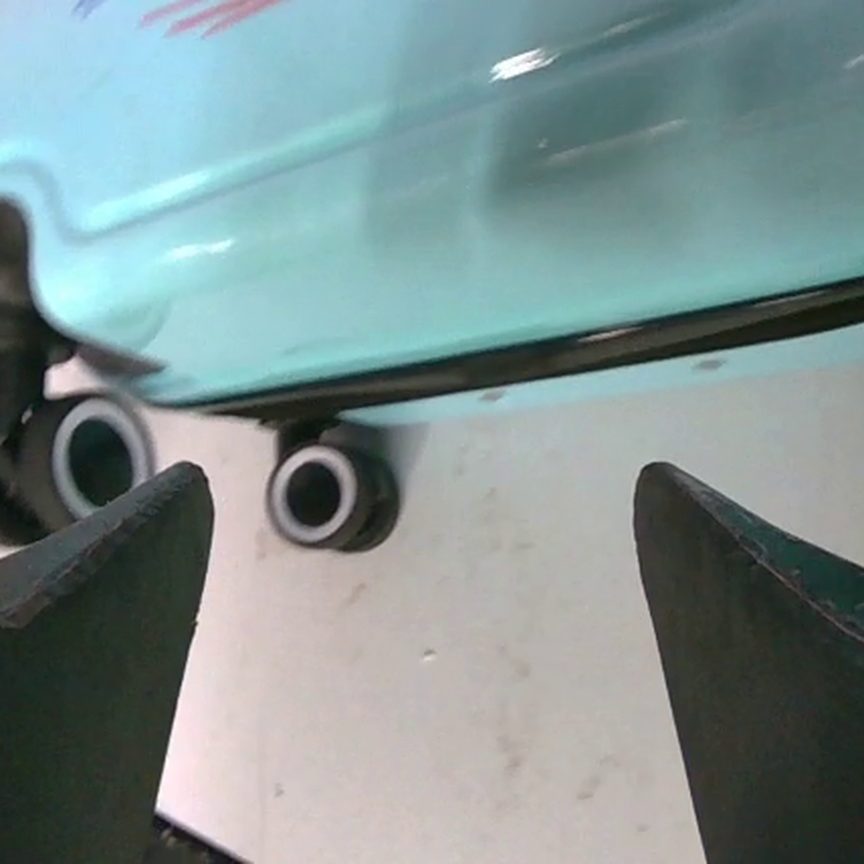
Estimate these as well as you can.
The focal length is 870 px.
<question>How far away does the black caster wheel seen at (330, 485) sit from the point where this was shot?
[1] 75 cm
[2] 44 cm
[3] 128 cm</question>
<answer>[2]</answer>
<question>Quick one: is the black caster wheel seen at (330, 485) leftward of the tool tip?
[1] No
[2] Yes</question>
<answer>[2]</answer>
